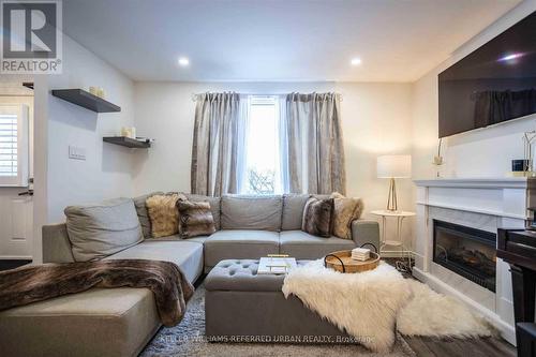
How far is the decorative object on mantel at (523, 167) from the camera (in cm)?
195.5
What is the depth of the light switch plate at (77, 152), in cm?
276.1
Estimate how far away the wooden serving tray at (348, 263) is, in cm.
191.3
